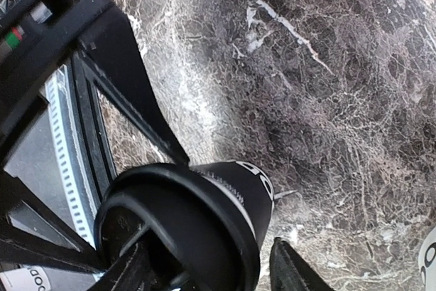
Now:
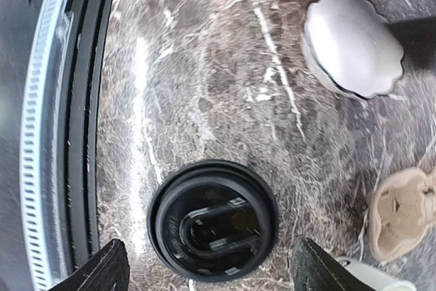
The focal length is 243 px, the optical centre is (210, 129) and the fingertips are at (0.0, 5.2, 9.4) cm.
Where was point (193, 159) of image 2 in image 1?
[204, 153]
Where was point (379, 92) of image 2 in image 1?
out of view
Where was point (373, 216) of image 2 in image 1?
out of view
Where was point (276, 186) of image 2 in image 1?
[317, 150]
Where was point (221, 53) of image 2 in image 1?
[191, 22]
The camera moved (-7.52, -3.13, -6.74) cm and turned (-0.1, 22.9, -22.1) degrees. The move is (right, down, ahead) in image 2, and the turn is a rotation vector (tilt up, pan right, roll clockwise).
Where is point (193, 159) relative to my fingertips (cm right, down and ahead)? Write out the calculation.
In image 1: (204, 153)
Lens distortion: small
Without the rotation = (204, 153) rotated by (0.1, -22.9, 22.1) degrees = (93, 131)
Disparity in x = 93 - 193 = -100 px
Pixels from centre = 93 - 210 = -117 px
Depth = (focal length · move right - pixels from centre · move ahead) / disparity = (243 · (-7.52) - (-117) · (-6.74)) / (-100) = (-1827.36 - 788.58) / (-100) = -2615.94 / (-100) = 26.2 cm
Right of the camera = (x - centre x) · depth / focal length = (193 - 210) · 26.2 / 243 = -1.8 cm
Down from the camera = (y - centre y) · depth / focal length = (159 - 129) · 26.2 / 243 = 3.2 cm
From the fingertips = (right, down, depth) - fingertips = (-1.8, 3.2, 26.2) - (0.0, 5.2, 9.4) = (-1.8, -2.0, 16.8) cm
Is that point where the fingertips would close? no
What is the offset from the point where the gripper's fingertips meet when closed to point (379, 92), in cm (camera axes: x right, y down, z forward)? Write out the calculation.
In image 1: out of view, so can't triangulate
Depth by eye ≈ 22.5 cm
Right of the camera ≈ 19.0 cm
Down from the camera ≈ -4.2 cm
From the fingertips = (right, down, depth) - fingertips = (19.0, -4.2, 22.5) - (0.0, 5.2, 9.4) = (19.0, -9.4, 13.1) cm
Is that point where the fingertips would close? no
